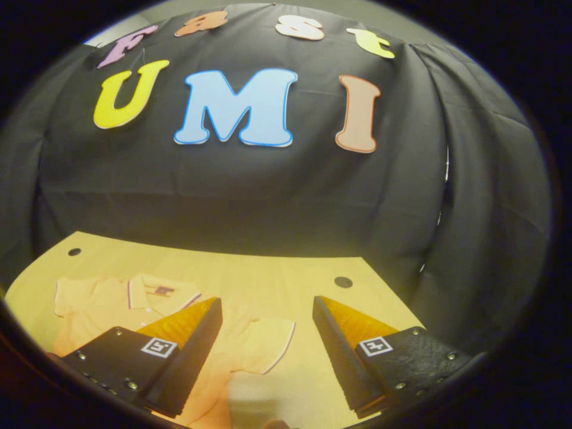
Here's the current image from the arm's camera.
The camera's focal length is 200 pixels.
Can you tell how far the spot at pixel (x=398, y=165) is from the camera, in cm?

I'd say 46.9 cm.

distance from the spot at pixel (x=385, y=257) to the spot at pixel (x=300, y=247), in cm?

Approximately 30.1 cm.

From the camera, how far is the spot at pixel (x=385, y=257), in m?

Estimated at 0.578 m.

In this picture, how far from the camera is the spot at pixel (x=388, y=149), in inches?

Around 18.1 in.

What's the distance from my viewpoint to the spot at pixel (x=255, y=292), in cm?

About 40.9 cm from the camera.

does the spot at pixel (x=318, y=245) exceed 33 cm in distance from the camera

Yes.

